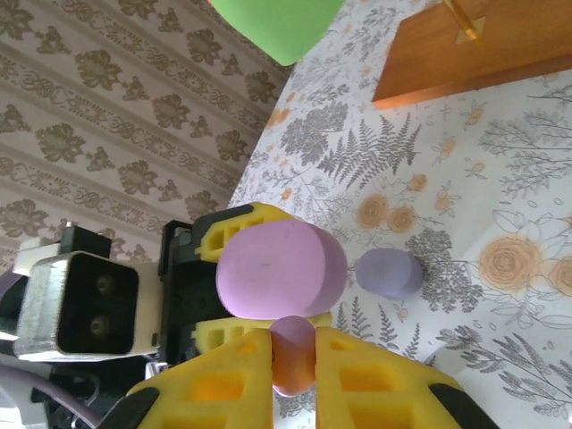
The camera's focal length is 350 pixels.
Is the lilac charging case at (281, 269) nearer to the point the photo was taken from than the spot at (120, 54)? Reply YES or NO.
YES
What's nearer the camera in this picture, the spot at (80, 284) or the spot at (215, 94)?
spot at (80, 284)
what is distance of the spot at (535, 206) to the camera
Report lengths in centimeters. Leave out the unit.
25.2
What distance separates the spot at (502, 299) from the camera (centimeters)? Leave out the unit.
24.5
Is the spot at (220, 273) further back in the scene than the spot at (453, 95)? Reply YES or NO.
NO
